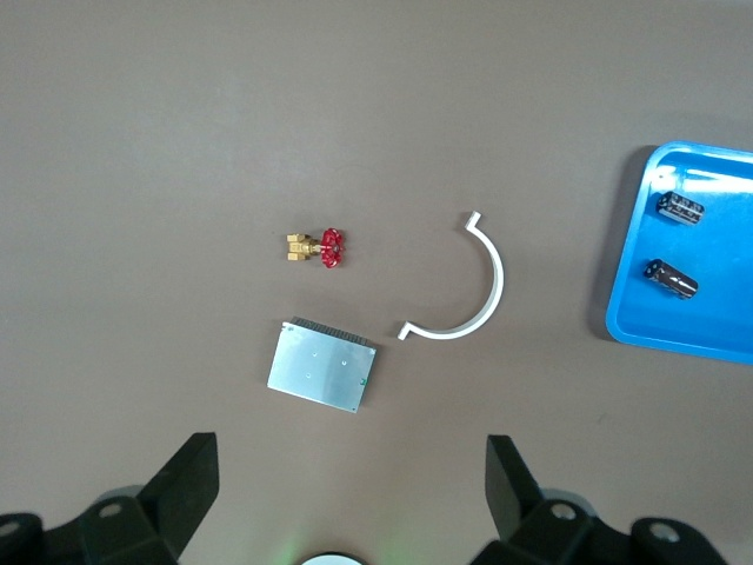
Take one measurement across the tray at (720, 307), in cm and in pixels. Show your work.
Actual span ≈ 26.6 cm
Edges: (676, 351), (709, 144)
Apparent span = sqrt((709 - 676)^2 + (351 - 144)^2) = 210 px
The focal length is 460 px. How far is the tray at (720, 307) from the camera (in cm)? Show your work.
Distance = focal length * actual span / apparent span = 460 * 26.6 / 210 = 58.3 cm
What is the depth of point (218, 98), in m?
0.60
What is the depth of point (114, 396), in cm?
68.2
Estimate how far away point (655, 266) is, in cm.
59.2
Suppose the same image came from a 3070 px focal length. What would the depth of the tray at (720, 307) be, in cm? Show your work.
Distance = focal length * actual span / apparent span = 3070 * 26.6 / 210 = 388.9 cm
